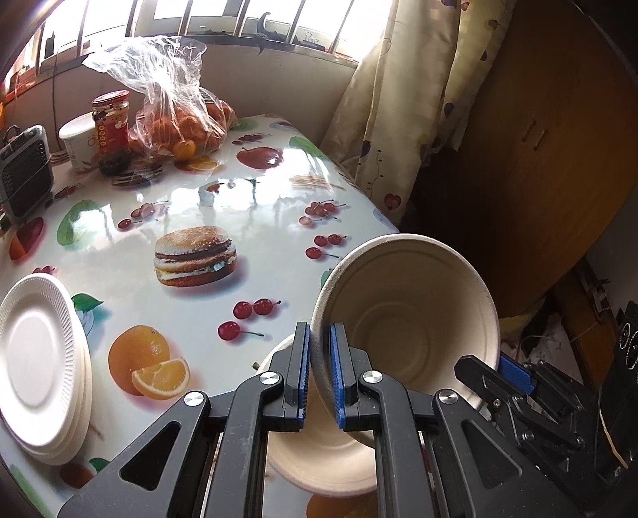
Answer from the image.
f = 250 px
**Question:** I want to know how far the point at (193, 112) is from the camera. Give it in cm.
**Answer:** 31.7

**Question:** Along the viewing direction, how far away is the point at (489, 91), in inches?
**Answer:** 22.4

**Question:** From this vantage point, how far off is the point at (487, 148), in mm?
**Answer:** 670

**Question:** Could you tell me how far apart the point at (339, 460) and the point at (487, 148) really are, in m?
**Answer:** 1.002

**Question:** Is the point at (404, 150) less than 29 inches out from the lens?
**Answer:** yes

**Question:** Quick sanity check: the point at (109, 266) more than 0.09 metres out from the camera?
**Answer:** yes

